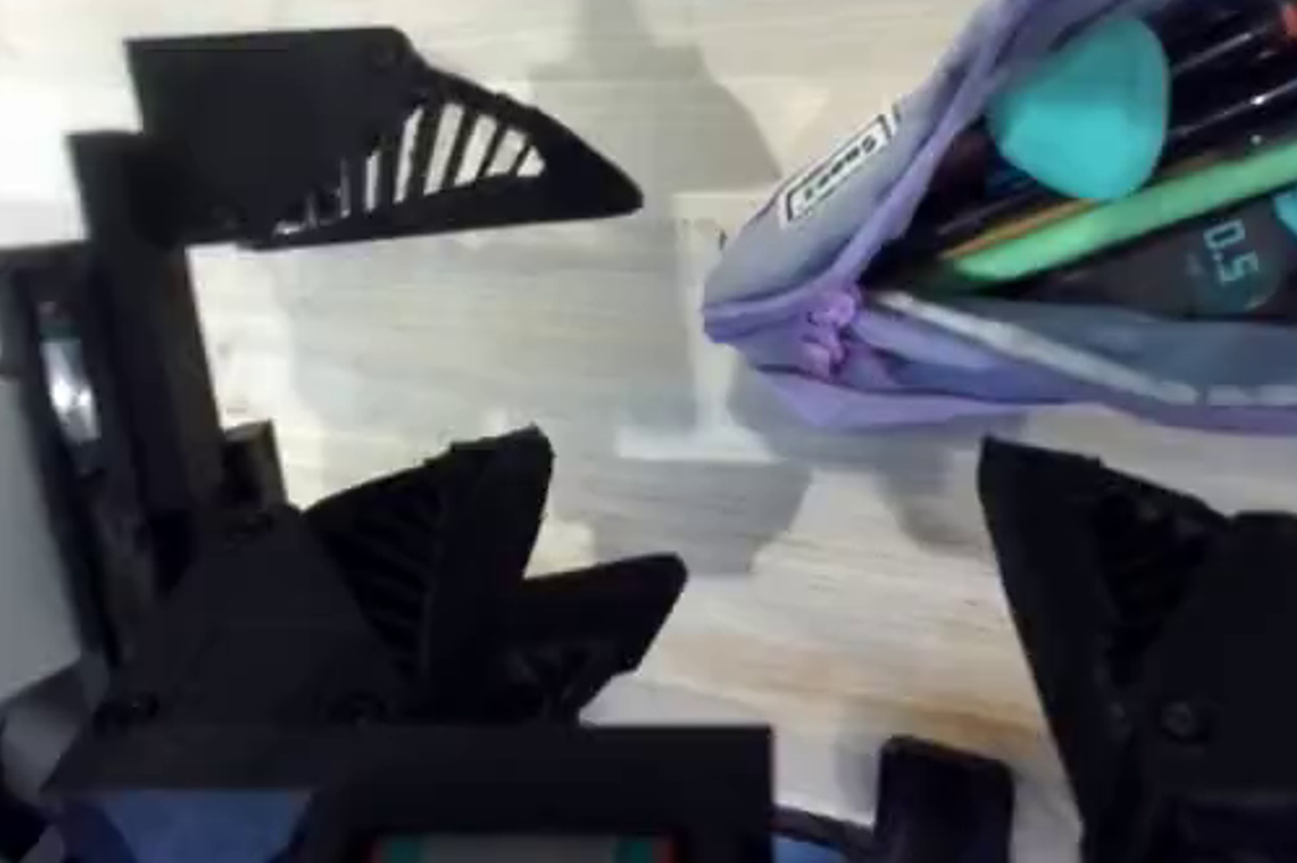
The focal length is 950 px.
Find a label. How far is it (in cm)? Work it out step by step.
Pixel: (840, 165)
Edges: (779, 216), (896, 116)
Size in pixels = √((896 − 779)² + (216 − 116)²) = 154 px
True size ≈ 3.8 cm
Depth = focal length × true size ÷ size in pixels = 950 × 3.8 ÷ 154 = 23.4 cm
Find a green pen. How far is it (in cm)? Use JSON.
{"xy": [1222, 185], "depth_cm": 21.6}
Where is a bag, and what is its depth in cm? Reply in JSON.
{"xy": [1142, 373], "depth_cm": 19.0}
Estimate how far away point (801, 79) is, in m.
0.287
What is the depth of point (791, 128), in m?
0.292
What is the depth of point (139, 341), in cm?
18.1
